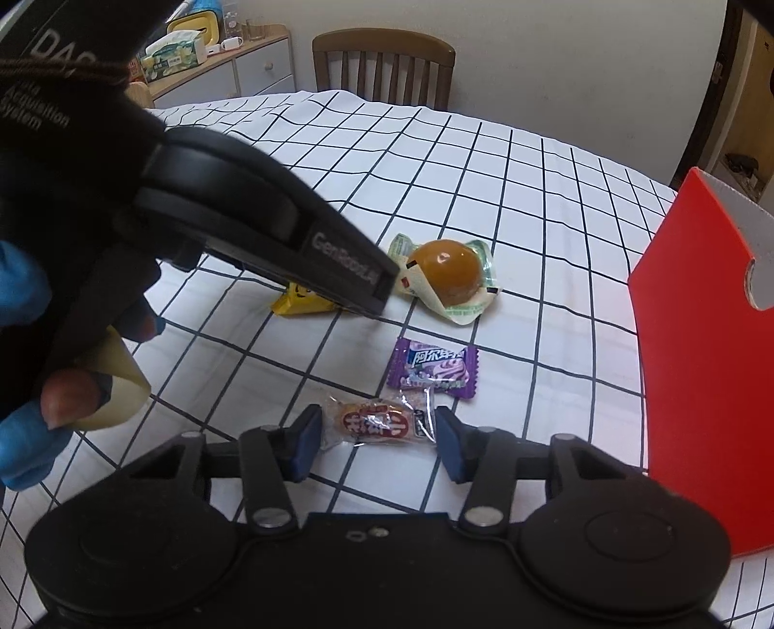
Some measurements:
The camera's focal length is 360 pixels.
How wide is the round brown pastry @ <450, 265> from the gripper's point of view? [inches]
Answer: 1.5 inches
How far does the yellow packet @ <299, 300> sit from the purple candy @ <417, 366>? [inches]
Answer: 2.9 inches
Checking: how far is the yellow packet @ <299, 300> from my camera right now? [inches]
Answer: 7.7 inches
